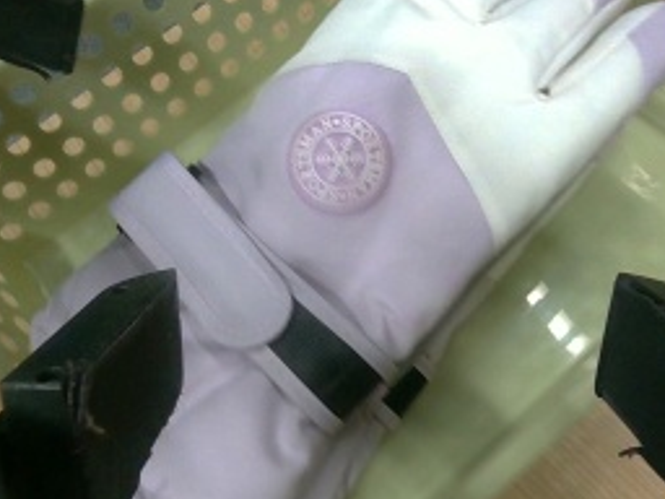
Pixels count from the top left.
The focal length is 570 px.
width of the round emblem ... 2.8 centimetres.
